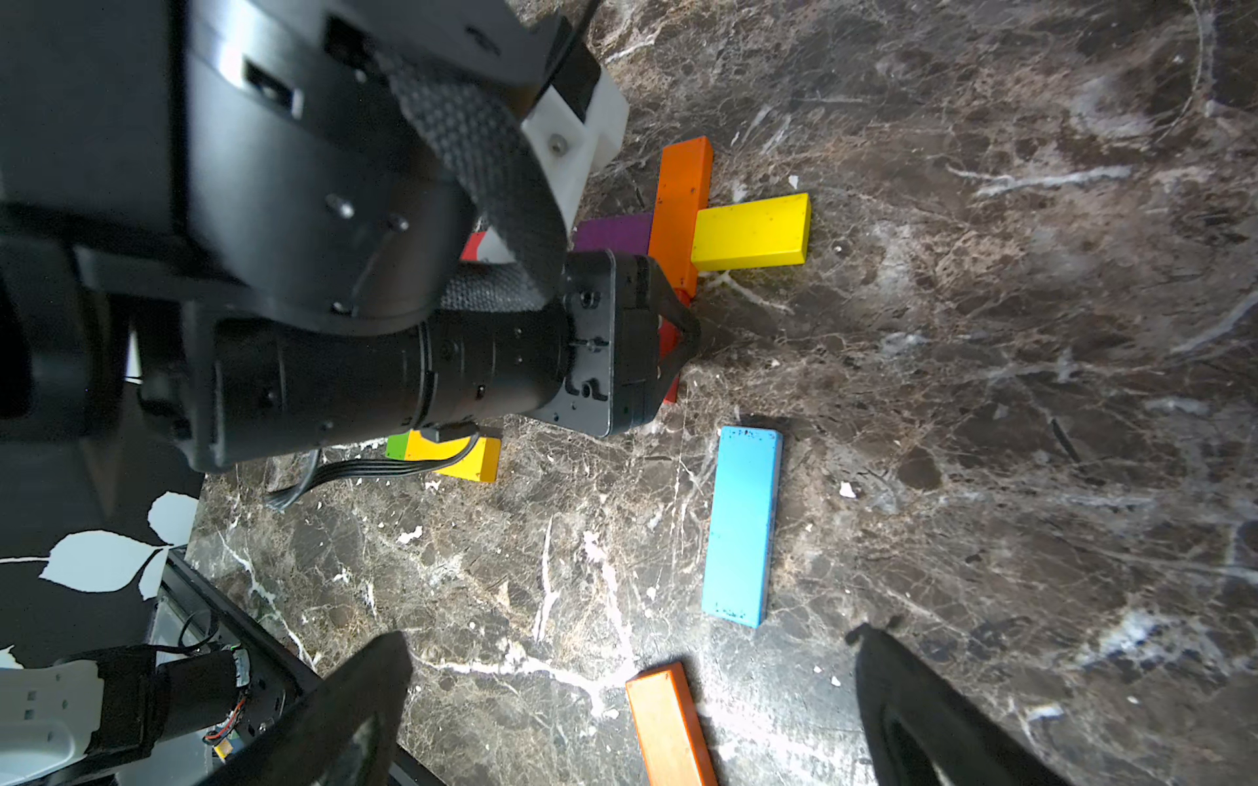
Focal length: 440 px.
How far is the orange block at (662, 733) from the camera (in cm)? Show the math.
True span ≈ 3.2 cm
Opposite edges: (639, 740), (698, 723)
Span in pixels = √((698 − 639)² + (740 − 723)²) = 61 px
Distance = focal length × true span / span in pixels = 440 × 3.2 / 61 = 23.1 cm
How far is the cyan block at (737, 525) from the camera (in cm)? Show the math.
True span ≈ 2.9 cm
Opposite edges: (711, 523), (772, 529)
Span in pixels = √((772 − 711)² + (529 − 523)²) = 61 px
Distance = focal length × true span / span in pixels = 440 × 2.9 / 61 = 20.9 cm
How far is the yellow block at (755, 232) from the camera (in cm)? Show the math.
True span ≈ 6.0 cm
Opposite edges: (694, 237), (809, 228)
Span in pixels = √((809 − 694)² + (237 − 228)²) = 115 px
Distance = focal length × true span / span in pixels = 440 × 6.0 / 115 = 23.0 cm
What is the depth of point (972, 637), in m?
0.175
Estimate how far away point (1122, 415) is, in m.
0.164
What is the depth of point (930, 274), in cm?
20.3
